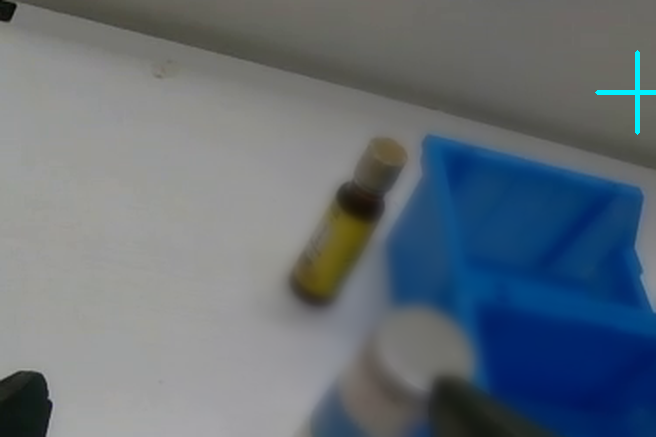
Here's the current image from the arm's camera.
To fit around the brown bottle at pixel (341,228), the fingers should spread 0.036m.
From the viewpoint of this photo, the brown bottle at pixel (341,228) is 0.494m away.
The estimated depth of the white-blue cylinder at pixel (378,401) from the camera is 0.373m.
